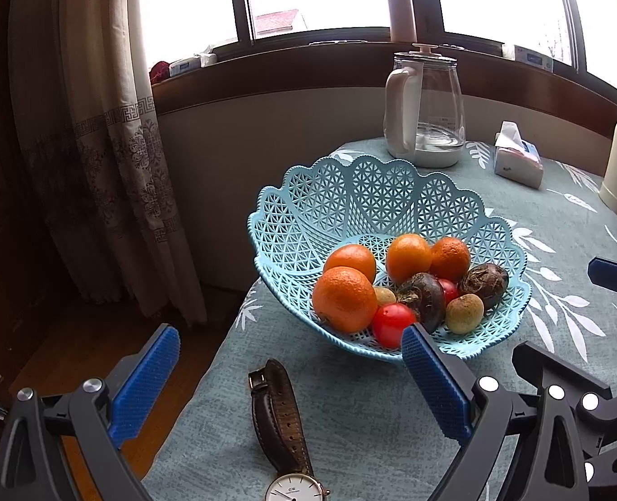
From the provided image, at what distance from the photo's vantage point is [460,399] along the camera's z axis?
0.06 m

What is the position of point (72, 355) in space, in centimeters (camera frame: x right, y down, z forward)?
(-110.2, 50.6, 88.3)

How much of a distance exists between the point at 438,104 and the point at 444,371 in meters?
0.43

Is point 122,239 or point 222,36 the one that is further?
point 122,239

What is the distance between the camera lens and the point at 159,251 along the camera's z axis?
83.7 cm

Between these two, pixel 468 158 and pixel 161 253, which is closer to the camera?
pixel 468 158

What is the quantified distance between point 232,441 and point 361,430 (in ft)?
0.24

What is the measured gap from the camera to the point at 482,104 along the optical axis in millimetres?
505

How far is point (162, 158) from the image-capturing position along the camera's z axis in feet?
2.42

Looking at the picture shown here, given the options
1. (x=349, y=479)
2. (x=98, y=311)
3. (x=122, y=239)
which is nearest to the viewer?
(x=349, y=479)

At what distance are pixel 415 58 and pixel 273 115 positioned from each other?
433 millimetres

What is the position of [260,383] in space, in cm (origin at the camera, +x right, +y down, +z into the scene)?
(-2.8, 8.1, 15.2)

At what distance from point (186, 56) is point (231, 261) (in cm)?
77.6

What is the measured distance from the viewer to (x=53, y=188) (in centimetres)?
77.6

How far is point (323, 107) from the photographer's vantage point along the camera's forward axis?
62.5cm

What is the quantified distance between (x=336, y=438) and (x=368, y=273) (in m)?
0.11

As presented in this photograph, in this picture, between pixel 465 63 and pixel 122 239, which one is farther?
pixel 122 239

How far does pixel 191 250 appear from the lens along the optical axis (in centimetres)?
104.5

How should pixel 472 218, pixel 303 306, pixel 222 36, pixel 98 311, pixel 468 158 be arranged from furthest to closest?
pixel 98 311, pixel 222 36, pixel 468 158, pixel 472 218, pixel 303 306

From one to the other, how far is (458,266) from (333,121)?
56.0 cm

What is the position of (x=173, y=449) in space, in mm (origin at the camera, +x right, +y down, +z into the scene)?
(-79, 121, 120)

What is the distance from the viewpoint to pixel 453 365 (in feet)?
0.26

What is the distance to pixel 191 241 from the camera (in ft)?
3.33
